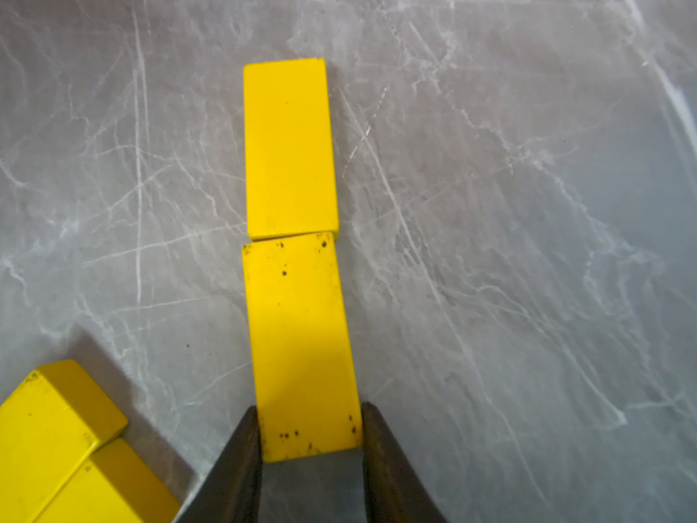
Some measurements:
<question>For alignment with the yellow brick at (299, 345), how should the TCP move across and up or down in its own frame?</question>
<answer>0.5 centimetres to the left / 2.4 centimetres up.</answer>
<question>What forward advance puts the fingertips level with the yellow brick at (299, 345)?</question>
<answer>0.7 centimetres.</answer>
